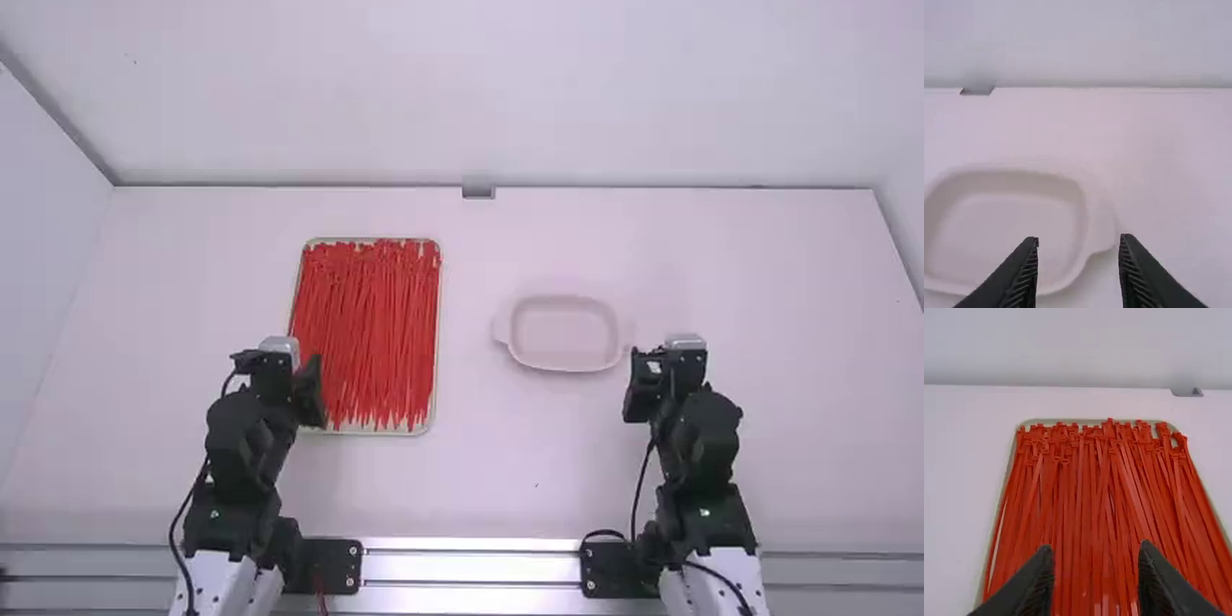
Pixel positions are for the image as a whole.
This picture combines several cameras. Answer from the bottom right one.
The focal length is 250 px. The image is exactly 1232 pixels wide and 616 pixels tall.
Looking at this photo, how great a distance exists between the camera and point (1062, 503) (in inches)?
11.73

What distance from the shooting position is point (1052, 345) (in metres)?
0.487

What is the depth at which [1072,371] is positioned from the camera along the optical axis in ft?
1.718

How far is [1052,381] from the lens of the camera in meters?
0.538

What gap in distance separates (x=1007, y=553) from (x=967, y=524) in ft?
0.214

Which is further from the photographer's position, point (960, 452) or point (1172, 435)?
point (1172, 435)

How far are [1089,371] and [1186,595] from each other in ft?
1.694

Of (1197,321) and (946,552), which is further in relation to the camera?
(1197,321)

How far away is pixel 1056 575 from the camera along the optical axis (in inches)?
9.52

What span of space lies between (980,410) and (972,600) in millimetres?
316

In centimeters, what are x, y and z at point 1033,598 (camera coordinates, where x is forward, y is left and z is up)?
(6.6, 1.2, -3.6)

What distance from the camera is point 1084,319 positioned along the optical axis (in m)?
0.457

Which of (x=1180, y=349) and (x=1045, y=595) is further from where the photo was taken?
(x=1180, y=349)

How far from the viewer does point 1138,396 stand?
1.642ft

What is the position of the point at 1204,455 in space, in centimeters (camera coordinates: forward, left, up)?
(38.1, -20.0, 1.1)

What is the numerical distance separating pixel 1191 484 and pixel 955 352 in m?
0.484

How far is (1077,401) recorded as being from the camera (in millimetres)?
481
